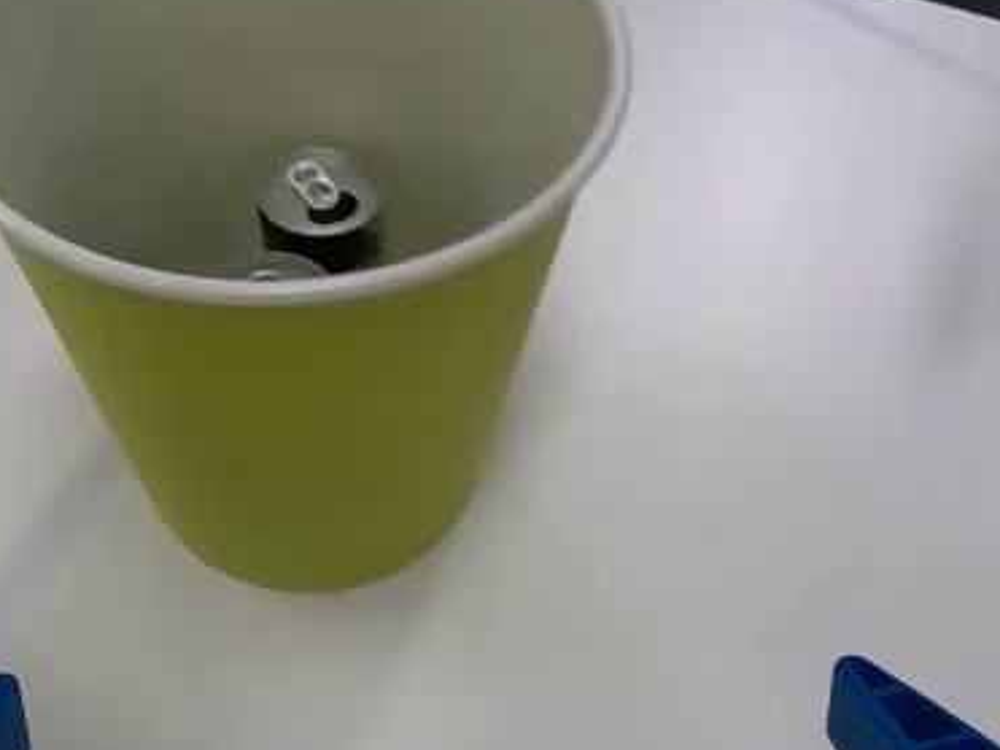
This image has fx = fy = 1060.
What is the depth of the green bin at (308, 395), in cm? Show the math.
True size ≈ 19.7 cm
Opposite edges: (60, 340), (605, 1)
Size in the image = √((605 − 60)² + (340 − 1)²) = 642 px
Distance from the camera = focal length × true size ÷ size in the image = 1060 × 19.7 ÷ 642 = 32.5 cm
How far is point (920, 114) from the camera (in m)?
0.653
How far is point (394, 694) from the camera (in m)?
0.435
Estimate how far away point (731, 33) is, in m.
0.690
